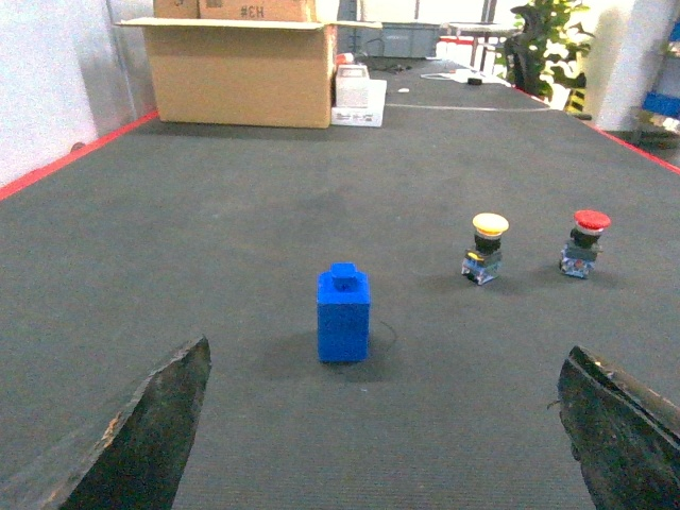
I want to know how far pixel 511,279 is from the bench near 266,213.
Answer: 15 inches
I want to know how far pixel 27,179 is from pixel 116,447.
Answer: 37 inches
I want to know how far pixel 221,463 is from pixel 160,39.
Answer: 42 inches
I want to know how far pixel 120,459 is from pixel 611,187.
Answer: 38 inches
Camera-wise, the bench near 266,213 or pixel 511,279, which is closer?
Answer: pixel 511,279
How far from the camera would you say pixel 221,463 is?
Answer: 12 inches
